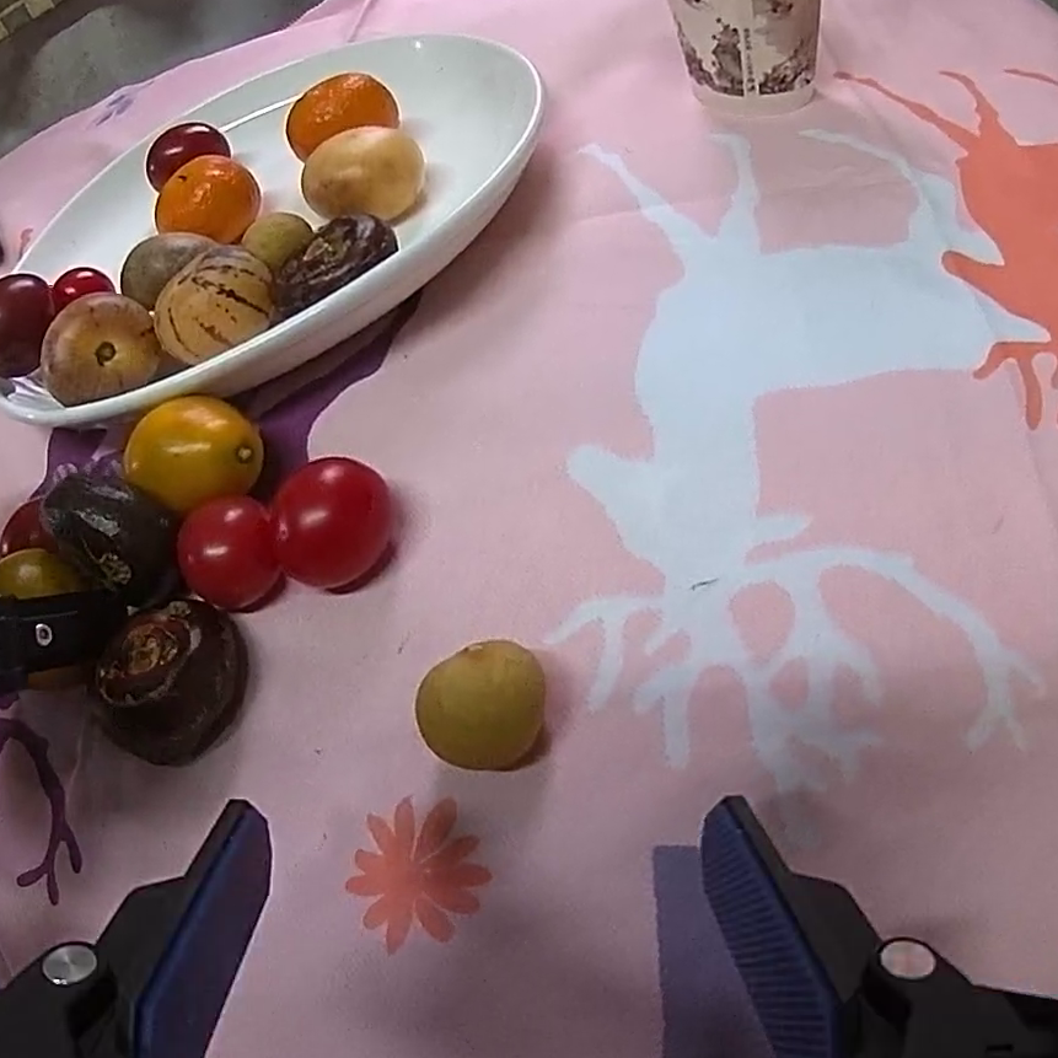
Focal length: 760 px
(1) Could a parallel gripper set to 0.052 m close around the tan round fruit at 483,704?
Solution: yes
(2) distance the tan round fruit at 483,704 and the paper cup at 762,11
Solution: 0.256 m
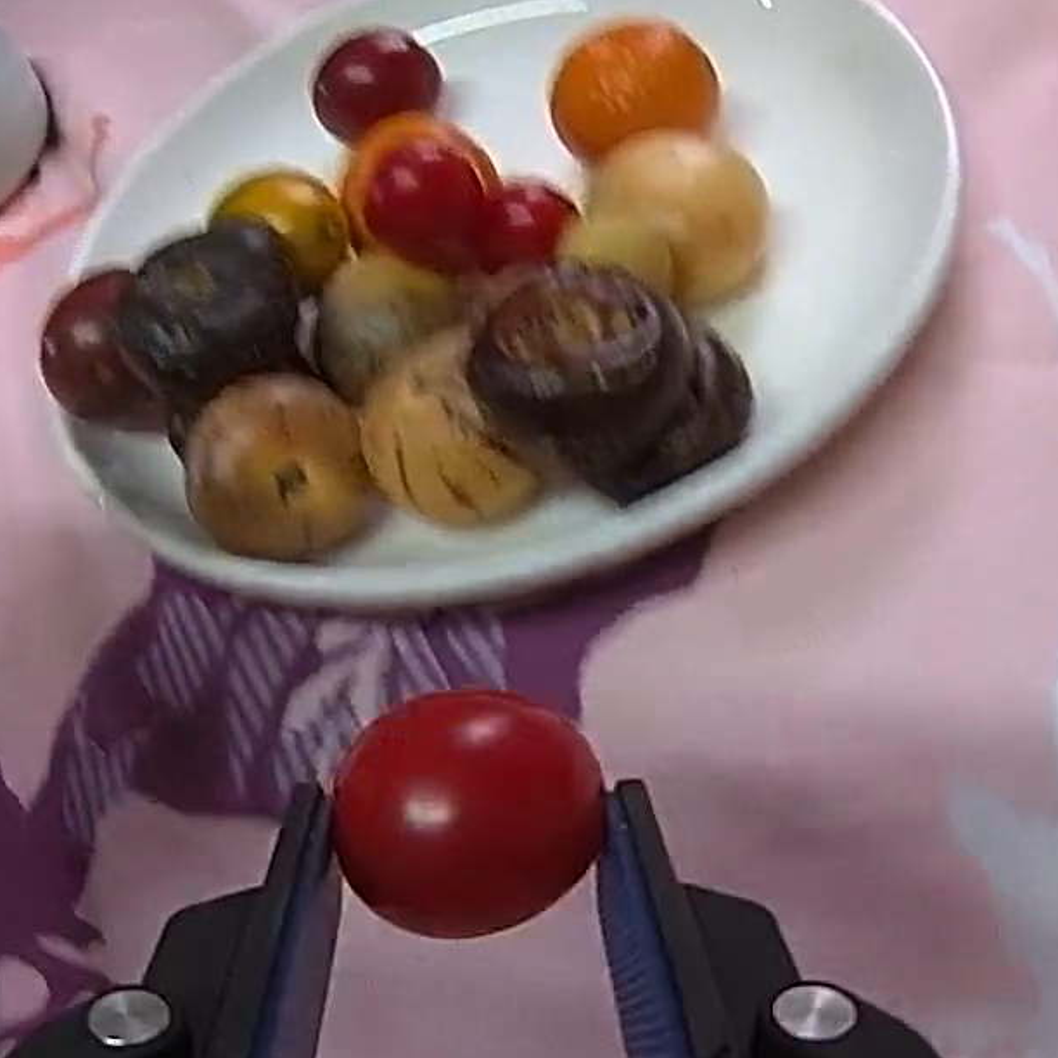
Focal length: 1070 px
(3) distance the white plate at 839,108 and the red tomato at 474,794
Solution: 0.236 m
